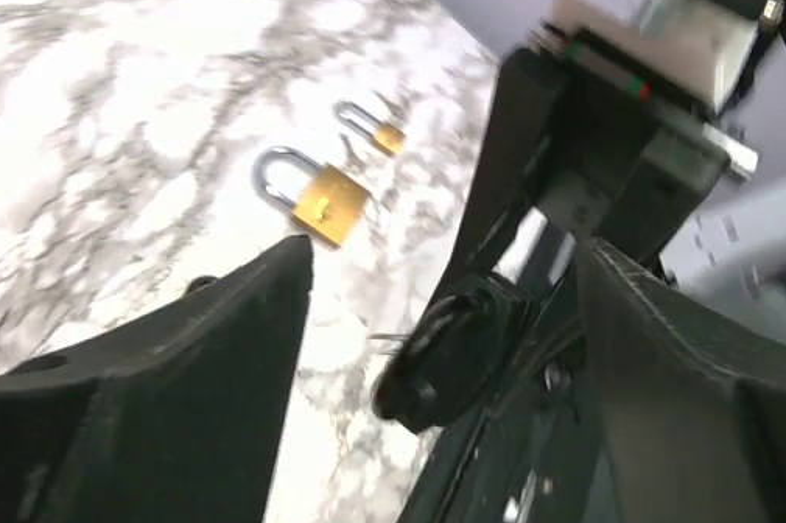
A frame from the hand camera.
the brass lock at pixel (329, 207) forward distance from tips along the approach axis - 9.5 inches
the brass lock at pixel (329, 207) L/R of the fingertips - Left
